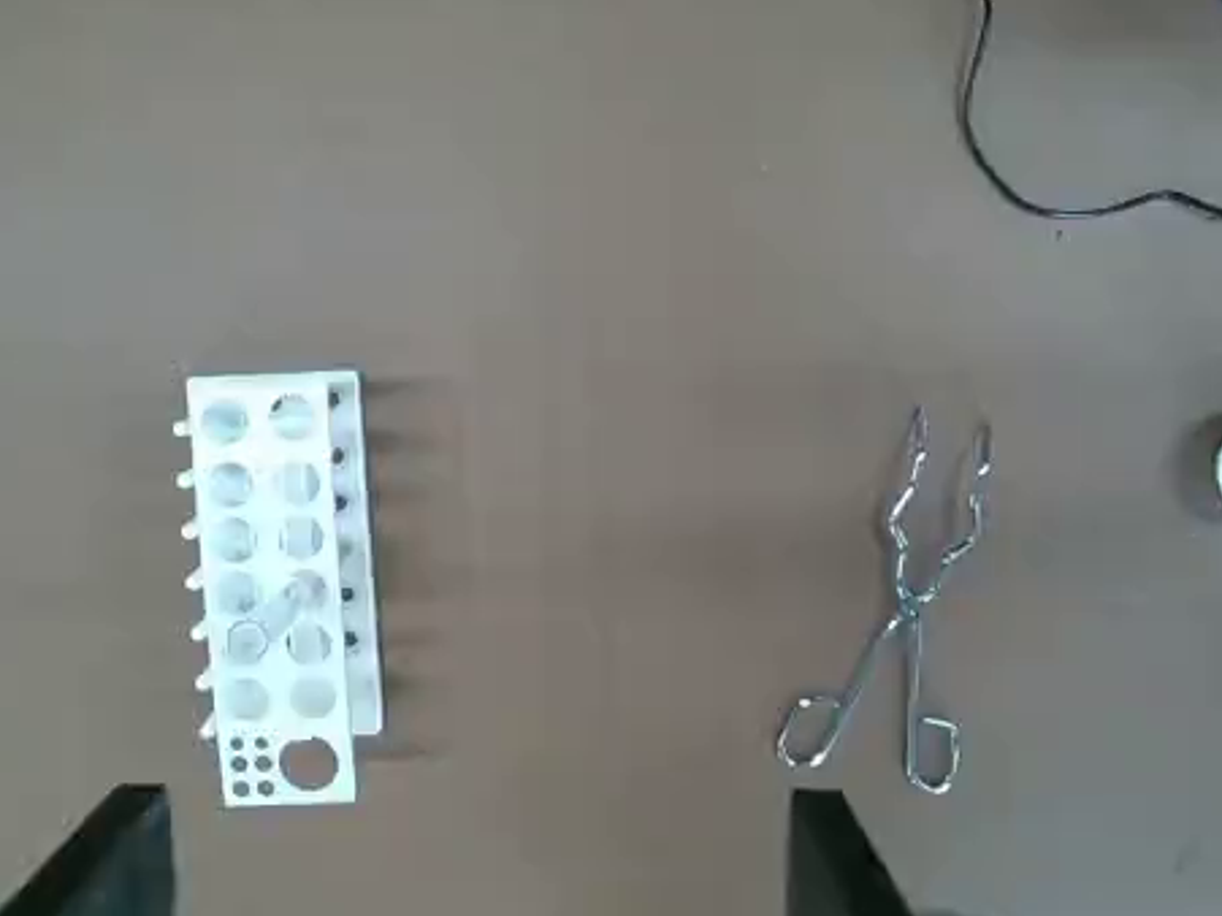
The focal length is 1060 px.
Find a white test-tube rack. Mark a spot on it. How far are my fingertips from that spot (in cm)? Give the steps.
Where the fingertips would meet: pixel (488, 803), depth ≈ 15.6 cm
White test-tube rack: pixel (283, 584), depth ≈ 53.5 cm
Ahead = object depth - fingertip depth = 53.5 - 15.6 = 37.9 cm
Right of the fingertips ≈ -12.4 cm
Down from the fingertips ≈ 1.1 cm
Distance = sqrt(ahead^2 + right^2 + down^2) = sqrt(37.9^2 + (-12.4)^2 + 1.1^2) = 39.9 cm
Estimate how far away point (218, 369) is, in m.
0.614
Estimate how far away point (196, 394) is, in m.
0.522
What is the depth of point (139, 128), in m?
0.595
